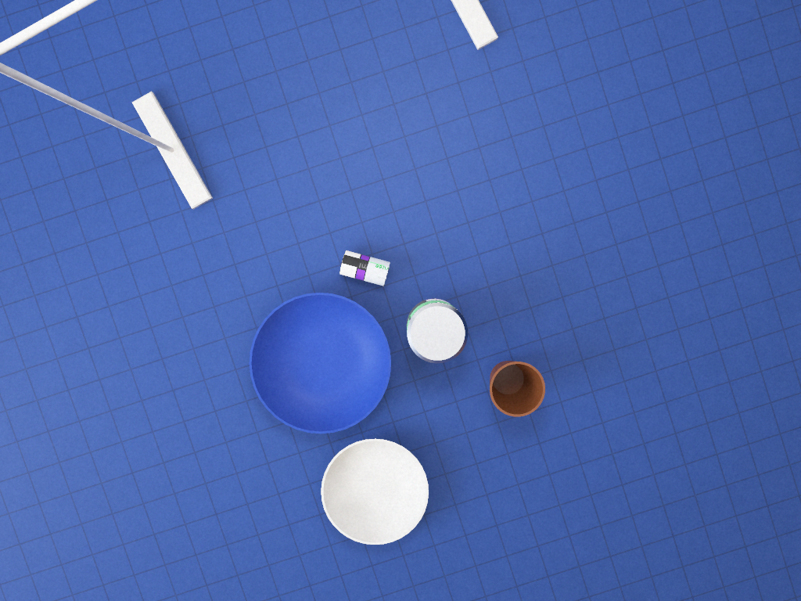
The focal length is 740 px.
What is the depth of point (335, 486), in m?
1.004
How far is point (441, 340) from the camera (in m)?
0.896
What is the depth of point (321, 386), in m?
1.006
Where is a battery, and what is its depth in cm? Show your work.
Position in the image: (364, 268)
Edge pixels: (342, 262), (387, 274)
Size in pixels = √((387 − 342)² + (274 − 262)²) = 47 px
True size ≈ 6.0 cm
Depth = focal length × true size / size in pixels = 740 × 6.0 / 47 = 94.5 cm
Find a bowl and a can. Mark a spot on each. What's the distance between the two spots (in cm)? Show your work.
Bowl: at (320, 363), depth ≈ 100.4 cm
Can: at (436, 331), depth ≈ 89.6 cm
Gap across the image ≈ 16.0 cm
Depth gap = 100.4 − 89.6 = 10.8 cm
Distance = √(gap across the image² + depth gap²) = √(16.0² + 10.8²) = 19.3 cm
